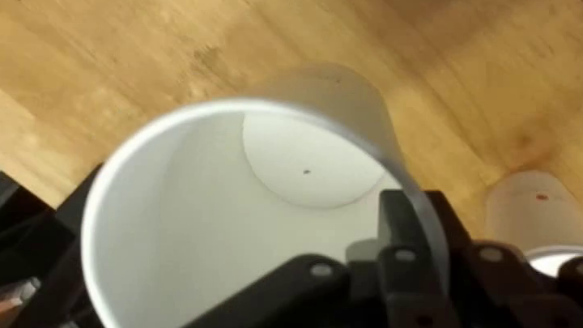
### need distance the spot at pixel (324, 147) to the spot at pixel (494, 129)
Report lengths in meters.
Approx. 0.23 m

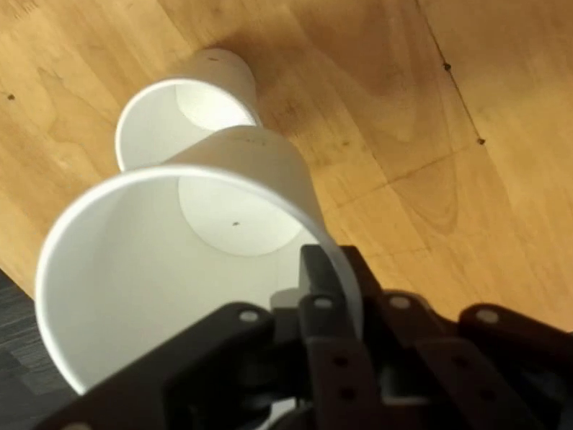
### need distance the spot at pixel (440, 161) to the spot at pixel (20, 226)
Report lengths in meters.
Approx. 0.38 m

